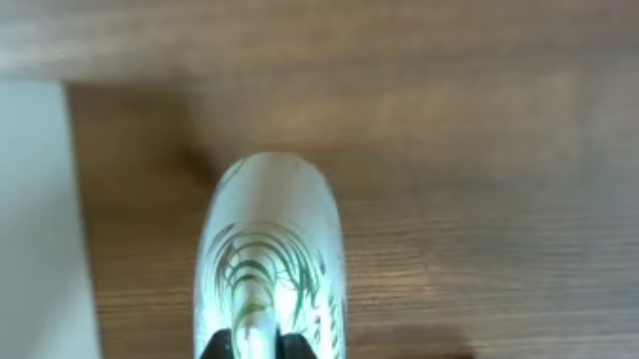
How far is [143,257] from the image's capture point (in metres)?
0.301

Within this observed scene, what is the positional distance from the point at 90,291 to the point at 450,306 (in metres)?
0.176

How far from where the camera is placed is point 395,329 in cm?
30.6

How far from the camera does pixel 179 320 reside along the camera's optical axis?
0.305 meters

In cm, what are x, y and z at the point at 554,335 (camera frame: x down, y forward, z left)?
(7.3, 30.7, -11.1)

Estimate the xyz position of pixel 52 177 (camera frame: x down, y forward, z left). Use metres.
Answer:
(-0.001, 0.270, 0.121)

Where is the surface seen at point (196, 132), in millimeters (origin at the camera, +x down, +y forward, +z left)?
(-23, 294, 60)

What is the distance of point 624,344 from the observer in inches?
12.11

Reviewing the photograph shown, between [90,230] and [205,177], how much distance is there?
0.064 metres

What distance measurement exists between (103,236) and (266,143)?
0.093m

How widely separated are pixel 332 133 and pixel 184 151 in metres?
0.072

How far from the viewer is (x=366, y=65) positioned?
0.291m

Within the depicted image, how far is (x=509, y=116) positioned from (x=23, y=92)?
218mm

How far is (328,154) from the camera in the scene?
295mm

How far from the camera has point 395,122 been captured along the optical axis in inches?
11.57

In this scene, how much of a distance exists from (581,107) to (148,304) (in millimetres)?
227

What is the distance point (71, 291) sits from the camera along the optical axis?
0.278 m

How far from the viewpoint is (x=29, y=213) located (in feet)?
0.796
